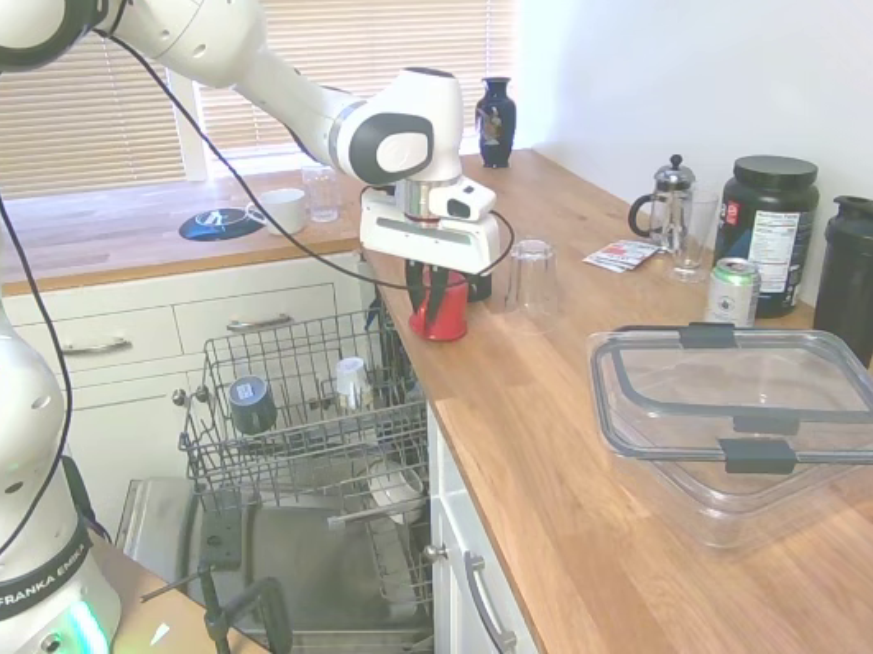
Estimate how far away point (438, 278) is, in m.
0.880
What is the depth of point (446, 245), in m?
0.844
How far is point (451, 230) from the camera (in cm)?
83.5
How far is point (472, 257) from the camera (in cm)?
83.1
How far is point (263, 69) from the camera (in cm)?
72.8
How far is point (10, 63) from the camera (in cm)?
45.4
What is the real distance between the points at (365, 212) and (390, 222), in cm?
3.9
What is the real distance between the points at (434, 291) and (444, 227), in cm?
10.2
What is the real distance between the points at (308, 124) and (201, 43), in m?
0.228
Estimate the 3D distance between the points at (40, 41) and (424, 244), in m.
0.515
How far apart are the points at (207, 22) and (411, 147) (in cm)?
26.4
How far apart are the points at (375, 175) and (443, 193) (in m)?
0.105
